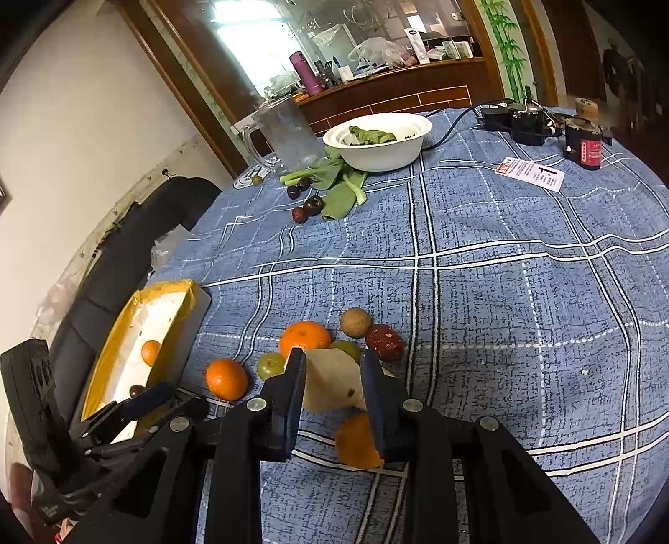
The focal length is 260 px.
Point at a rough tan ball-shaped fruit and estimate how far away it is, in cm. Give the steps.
Pixel: (354, 322)
Opposite edges: (341, 315), (368, 329)
Apparent size = √((368 − 341)² + (329 − 315)²) = 30 px
Real size ≈ 2.1 cm
Depth = focal length × real size / apparent size = 260 × 2.1 / 30 = 18.2 cm
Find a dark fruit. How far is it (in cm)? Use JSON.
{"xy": [300, 216], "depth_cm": 31.4}
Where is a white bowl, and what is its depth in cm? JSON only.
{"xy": [409, 129], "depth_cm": 31.0}
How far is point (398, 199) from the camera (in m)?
0.264
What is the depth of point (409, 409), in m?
0.076
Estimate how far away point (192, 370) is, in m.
0.230
